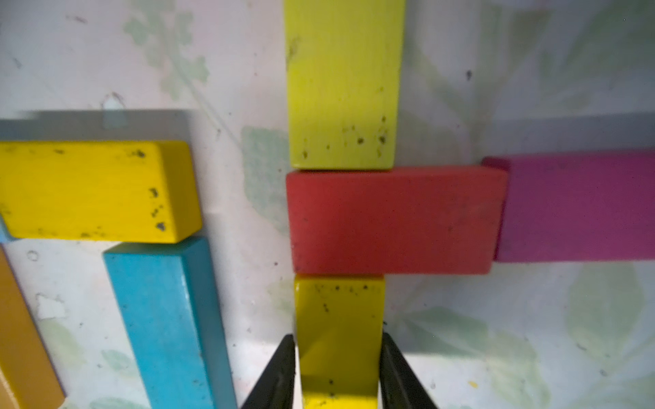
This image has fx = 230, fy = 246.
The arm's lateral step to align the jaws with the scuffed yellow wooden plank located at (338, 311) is 0.3 centimeters right.
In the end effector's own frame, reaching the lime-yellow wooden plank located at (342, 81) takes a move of 0.3 centimeters right, 8.9 centimeters up and 0.3 centimeters forward.
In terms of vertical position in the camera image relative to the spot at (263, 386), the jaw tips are further up.
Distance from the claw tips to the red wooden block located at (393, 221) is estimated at 5.8 centimeters.
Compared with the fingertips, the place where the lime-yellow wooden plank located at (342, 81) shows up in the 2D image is higher.
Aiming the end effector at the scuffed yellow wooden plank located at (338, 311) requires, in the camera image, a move up.
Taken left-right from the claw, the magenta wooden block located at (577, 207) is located 6.7 centimeters right.
